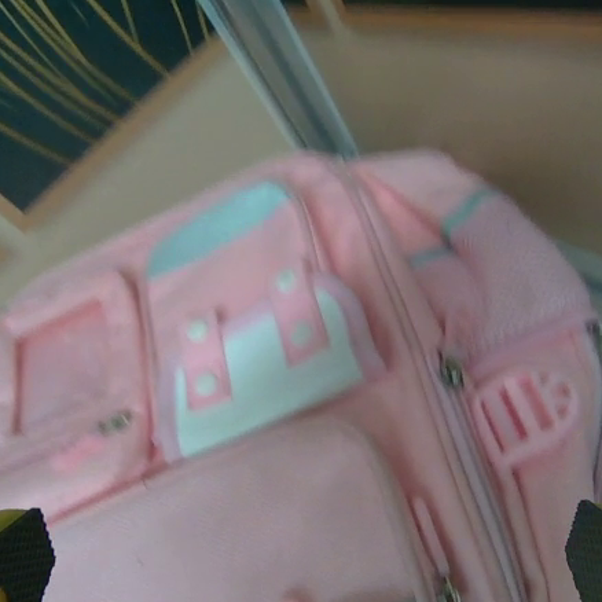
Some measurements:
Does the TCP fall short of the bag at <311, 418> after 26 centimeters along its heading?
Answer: No
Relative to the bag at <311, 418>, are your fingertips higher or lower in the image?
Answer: Lower
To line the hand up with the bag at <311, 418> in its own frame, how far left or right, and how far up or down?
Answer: 0.4 centimeters right and 6.9 centimeters down
